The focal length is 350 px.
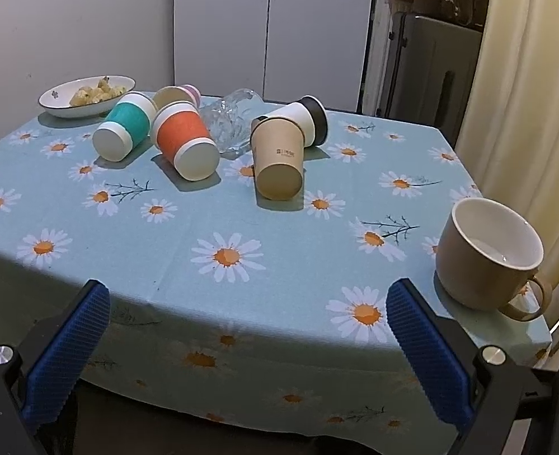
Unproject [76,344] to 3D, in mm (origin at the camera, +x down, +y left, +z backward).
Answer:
(35, 57, -82)

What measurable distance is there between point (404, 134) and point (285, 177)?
33.6cm

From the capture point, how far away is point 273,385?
0.303 meters

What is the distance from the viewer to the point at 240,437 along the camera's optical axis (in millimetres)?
538

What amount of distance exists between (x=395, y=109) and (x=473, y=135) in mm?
331

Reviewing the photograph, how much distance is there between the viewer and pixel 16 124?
0.727m

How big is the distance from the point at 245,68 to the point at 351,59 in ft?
1.797

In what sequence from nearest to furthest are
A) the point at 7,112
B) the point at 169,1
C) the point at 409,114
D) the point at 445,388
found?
the point at 445,388 → the point at 7,112 → the point at 409,114 → the point at 169,1

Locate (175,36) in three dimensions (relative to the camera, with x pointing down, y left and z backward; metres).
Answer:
(-0.992, 0.533, -1.541)

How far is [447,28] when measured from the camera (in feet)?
3.180

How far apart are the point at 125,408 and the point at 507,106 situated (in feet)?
4.559

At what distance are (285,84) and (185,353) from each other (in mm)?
1622

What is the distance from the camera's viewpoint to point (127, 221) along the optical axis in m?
0.332

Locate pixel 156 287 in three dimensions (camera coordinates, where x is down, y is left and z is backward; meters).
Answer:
(0.052, 0.101, -0.271)

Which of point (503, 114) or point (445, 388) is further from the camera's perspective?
point (503, 114)

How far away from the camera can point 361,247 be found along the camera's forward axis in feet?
1.108

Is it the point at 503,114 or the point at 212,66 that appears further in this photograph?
the point at 212,66

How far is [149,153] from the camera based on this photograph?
0.449 meters

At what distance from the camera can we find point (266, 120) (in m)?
0.408

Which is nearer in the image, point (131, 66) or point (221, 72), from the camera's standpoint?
point (131, 66)

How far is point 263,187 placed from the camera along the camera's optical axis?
374 mm

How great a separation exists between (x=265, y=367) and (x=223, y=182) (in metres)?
0.225

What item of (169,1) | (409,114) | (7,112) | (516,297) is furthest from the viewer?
(169,1)
